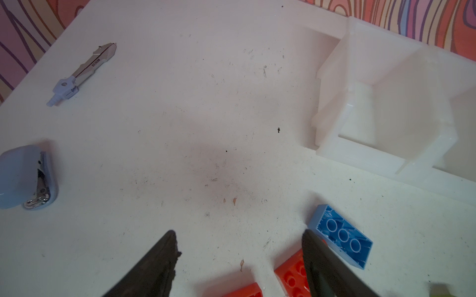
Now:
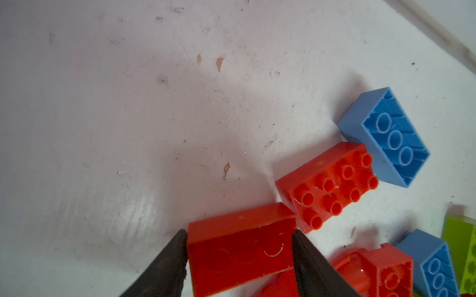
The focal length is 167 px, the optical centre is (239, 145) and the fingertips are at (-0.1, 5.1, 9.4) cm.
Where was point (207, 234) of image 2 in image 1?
out of view
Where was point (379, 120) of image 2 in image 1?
[328, 223]
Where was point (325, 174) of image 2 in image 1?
[301, 263]
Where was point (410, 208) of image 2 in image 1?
[390, 288]
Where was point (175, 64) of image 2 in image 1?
[213, 205]
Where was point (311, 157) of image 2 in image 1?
[295, 250]
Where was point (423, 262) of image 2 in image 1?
out of view
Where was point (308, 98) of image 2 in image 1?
[286, 212]
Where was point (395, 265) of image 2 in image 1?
out of view
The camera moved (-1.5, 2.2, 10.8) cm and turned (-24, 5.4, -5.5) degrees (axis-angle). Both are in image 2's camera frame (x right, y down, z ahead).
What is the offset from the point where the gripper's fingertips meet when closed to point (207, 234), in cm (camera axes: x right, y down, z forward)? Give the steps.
Match in image 1: out of view, so can't triangulate
Depth ≈ 8.9 cm
Right of the camera ≈ -1.7 cm
Down from the camera ≈ 4.5 cm
From the fingertips = (right, down, depth) - fingertips = (-1.7, 4.5, 8.9) - (-0.1, 5.1, 9.4) = (-1.6, -0.6, -0.5) cm
Between the fingers? yes
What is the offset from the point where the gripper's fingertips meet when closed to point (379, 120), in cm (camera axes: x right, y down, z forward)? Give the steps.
Match in image 1: (328, 223)
Lens distortion: small
Without the rotation = (328, 223) rotated by (24, -5.4, 5.5) degrees = (297, 153)
Parallax in x = 297 - 379 = -82 px
Pixels from centre = 297 - 239 = 58 px
Depth = (focal length · move right - pixels from centre · move ahead) / parallax = (167 · (-1.5) - 58 · 10.8) / (-82) = (-250.5 - 626.4) / (-82) = -876.9 / (-82) = 10.7 cm
Right of the camera = (x - centre x) · depth / focal length = (379 - 239) · 10.7 / 167 = 9.0 cm
Down from the camera = (y - centre y) · depth / focal length = (120 - 145) · 10.7 / 167 = -1.6 cm
From the fingertips = (right, down, depth) - fingertips = (9.0, -1.6, 10.7) - (-0.1, 5.1, 9.4) = (9.1, -6.7, 1.3) cm
Between the fingers? no
